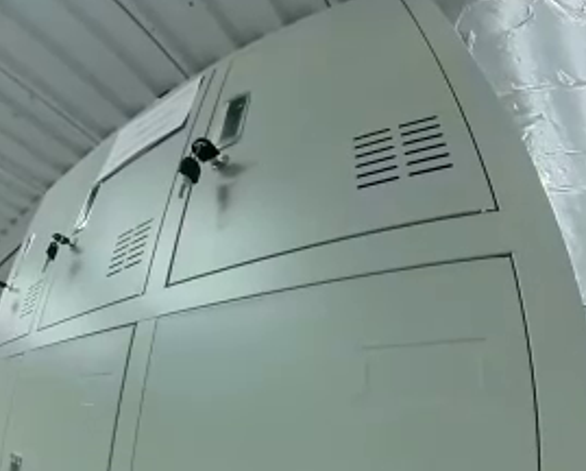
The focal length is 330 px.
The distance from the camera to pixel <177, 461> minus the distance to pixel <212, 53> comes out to -55.7 inches.
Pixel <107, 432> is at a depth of 8.3 inches.
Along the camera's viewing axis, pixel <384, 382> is 5.9 inches out.
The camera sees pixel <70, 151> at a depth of 76.5 inches.
